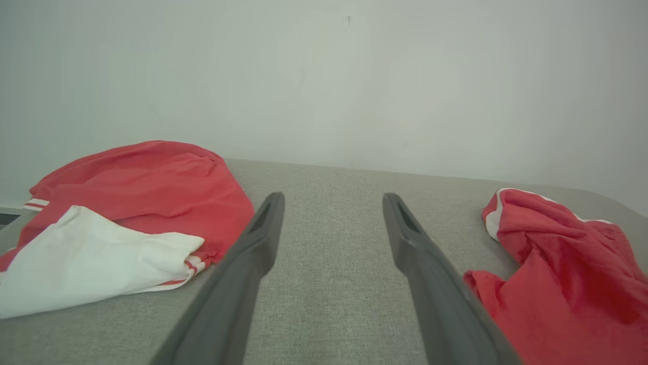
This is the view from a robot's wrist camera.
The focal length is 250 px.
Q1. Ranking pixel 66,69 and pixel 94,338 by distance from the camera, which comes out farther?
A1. pixel 66,69

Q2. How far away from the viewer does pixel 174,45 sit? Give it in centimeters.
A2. 47.7 centimeters

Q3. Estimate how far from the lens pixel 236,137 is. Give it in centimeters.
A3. 57.8 centimeters

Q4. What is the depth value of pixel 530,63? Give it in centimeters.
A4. 55.2 centimeters

